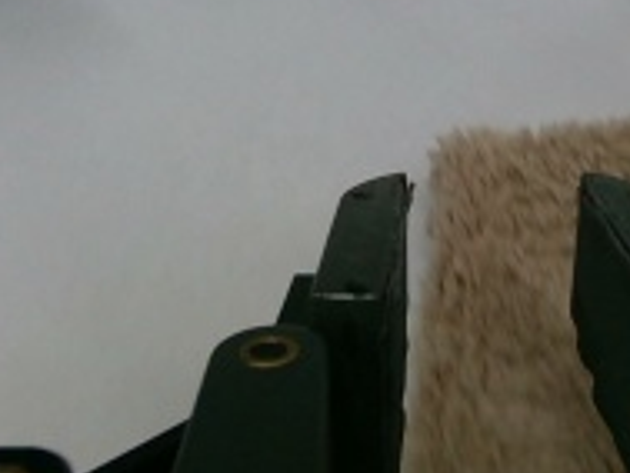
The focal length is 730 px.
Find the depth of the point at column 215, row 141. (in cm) 18.8
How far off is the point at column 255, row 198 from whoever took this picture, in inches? 7.0
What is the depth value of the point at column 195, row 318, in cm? 16.6
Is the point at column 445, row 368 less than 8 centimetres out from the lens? no
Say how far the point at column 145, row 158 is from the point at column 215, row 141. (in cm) 1.8
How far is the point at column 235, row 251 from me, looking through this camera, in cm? 17.1
